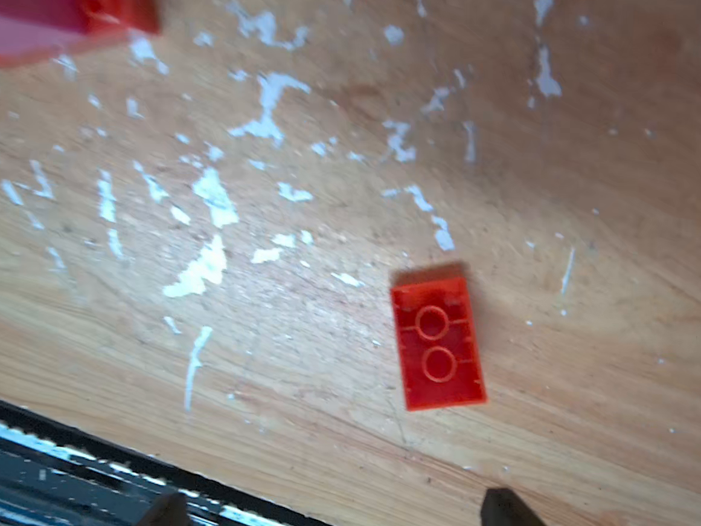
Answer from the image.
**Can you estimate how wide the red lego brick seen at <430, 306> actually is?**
Around 0.03 metres.

